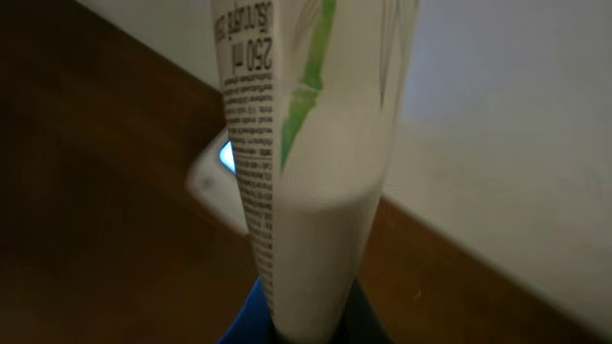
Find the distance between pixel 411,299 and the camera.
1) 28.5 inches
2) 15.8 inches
2
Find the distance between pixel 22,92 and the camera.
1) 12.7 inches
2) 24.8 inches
1
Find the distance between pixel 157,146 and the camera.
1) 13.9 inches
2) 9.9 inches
1
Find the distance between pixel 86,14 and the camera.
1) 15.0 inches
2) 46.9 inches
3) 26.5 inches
1
